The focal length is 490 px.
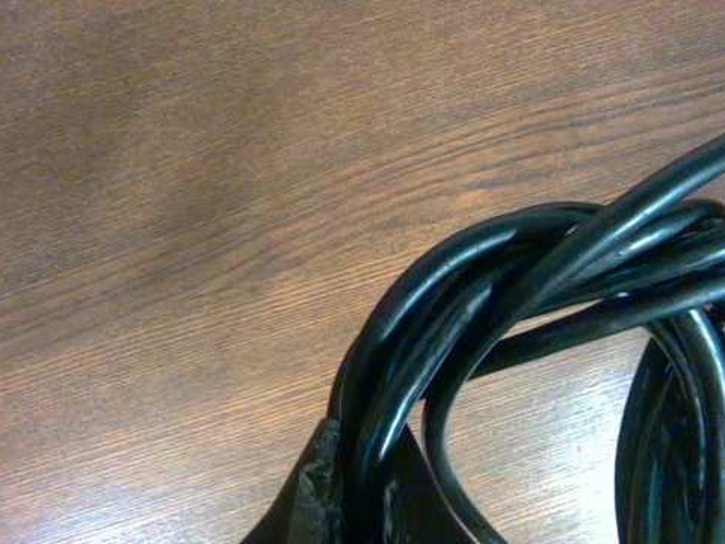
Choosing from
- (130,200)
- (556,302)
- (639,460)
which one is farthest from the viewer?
(130,200)

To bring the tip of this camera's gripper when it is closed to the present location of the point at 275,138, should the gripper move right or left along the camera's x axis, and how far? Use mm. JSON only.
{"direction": "left", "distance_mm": 45}

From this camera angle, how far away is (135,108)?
248mm

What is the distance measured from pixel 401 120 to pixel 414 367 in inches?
7.57

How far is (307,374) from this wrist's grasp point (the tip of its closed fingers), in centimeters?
16.2

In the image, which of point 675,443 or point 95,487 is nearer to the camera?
point 675,443

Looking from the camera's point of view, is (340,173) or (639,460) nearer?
(639,460)

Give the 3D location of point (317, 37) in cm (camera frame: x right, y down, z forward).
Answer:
(-2.3, -12.0, 25.0)

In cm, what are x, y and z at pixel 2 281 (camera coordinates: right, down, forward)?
(-18.1, 0.5, 24.8)

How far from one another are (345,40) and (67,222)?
0.168m

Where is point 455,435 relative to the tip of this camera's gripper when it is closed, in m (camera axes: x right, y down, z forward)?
(0.048, 0.052, 0.161)

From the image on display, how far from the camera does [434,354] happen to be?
85 millimetres

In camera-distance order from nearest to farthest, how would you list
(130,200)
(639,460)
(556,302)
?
(556,302), (639,460), (130,200)

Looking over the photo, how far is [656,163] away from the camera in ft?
0.839

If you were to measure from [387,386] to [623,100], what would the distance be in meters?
0.242

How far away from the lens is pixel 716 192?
10.10 inches

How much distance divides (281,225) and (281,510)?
199mm

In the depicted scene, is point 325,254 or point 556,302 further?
point 325,254

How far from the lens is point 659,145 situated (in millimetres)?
255

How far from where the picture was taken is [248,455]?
0.254m

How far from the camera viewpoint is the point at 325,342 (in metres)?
0.253

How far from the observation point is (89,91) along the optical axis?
24.7 cm

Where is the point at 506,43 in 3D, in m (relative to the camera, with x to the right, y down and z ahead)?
(0.075, -0.119, 0.252)

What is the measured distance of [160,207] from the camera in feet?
0.818

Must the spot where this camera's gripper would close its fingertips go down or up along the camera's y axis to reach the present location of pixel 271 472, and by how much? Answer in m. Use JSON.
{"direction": "down", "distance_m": 0.070}

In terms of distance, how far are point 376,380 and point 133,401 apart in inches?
8.16

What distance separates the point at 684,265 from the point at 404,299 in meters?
0.051
